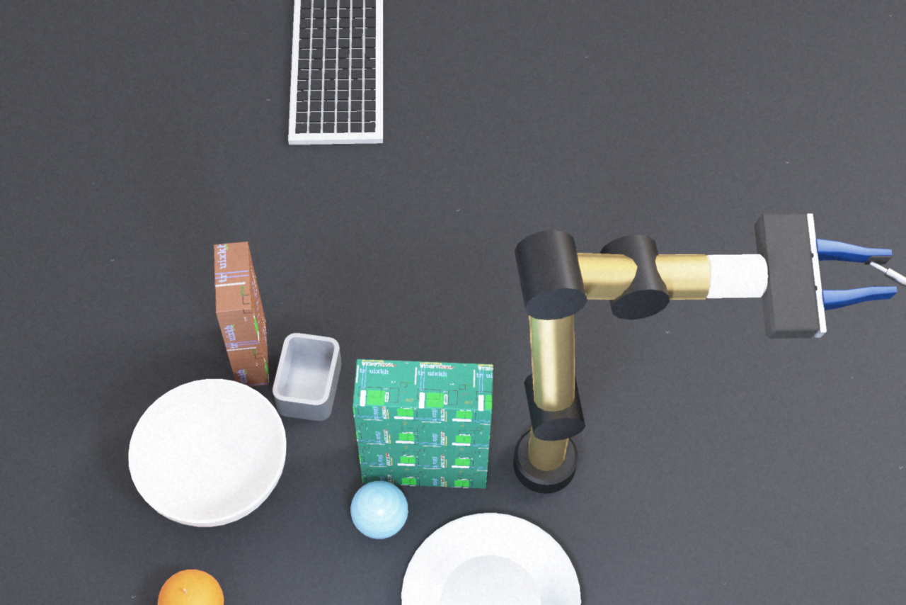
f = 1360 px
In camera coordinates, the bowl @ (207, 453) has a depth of 5.4ft.
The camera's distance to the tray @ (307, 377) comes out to 5.6ft.
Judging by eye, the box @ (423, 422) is 4.9ft from the camera.
